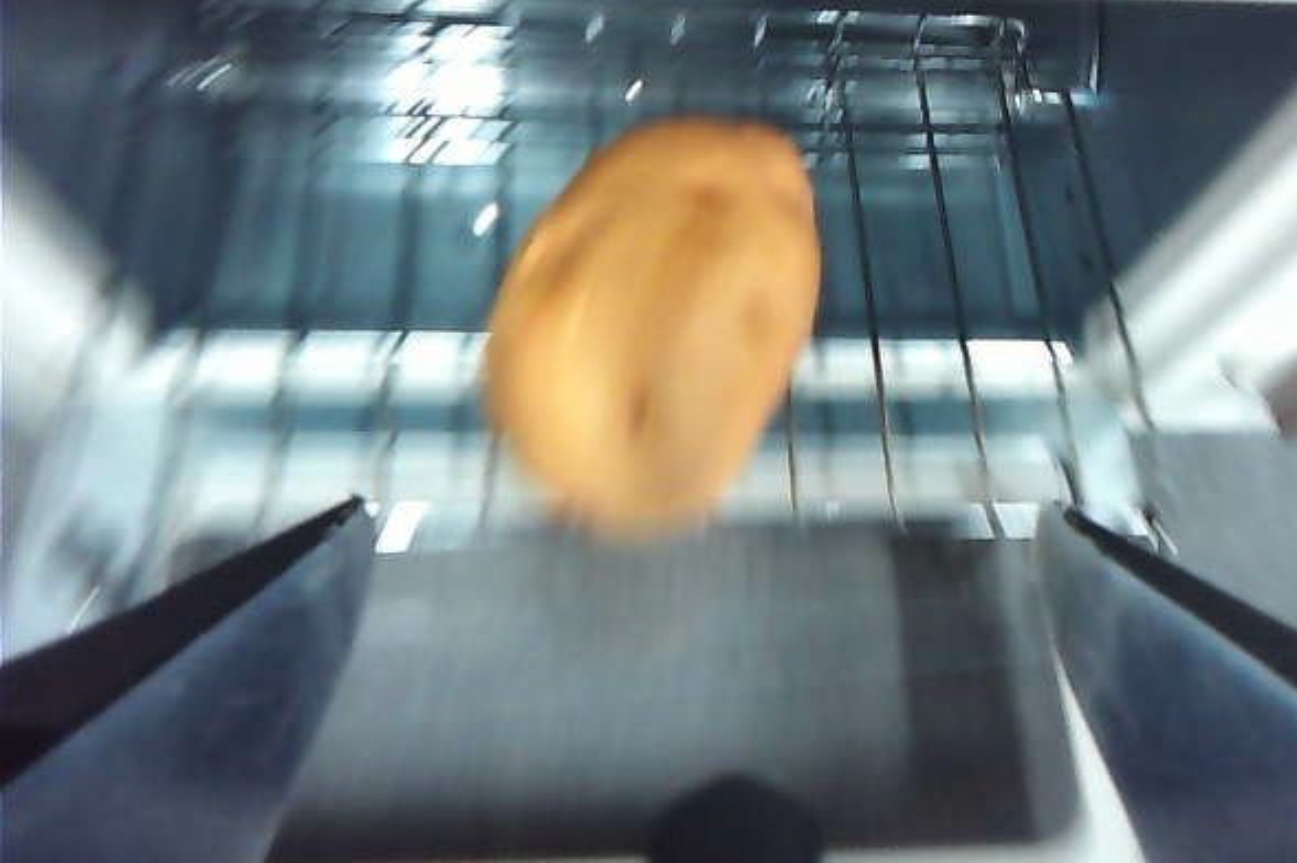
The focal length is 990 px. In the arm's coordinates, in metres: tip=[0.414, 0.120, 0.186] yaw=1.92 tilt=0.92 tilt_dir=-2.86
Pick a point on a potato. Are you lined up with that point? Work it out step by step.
Potato: pixel (657, 296)
Spot straight below the gripper: (654, 735)
Gap right in the picture ≈ -0.009 m
Gap up in the picture ≈ 0.058 m
Picture right, in the arm's axes = (cos(yaw), sin(yaw)) = (cos(1.92), sin(1.92)) = (-0.342, 0.940)
Picture up, in the arm's axes = (-sin(yaw), cos(yaw)) = (-0.940, -0.342)
Move = gap right × picture right + gap up × picture up = -0.009 × (-0.342, 0.940) + 0.058 × (-0.940, -0.342) = (-0.051, -0.028) m
New position = tip + move = (0.414, 0.120) + (-0.051, -0.028) = (0.363, 0.092) m
Length of the move = √((-0.051)² + (-0.028)²) = 0.058 m
Lined up (within 0.02 m)? 0.058 ≥ 0.02, so no
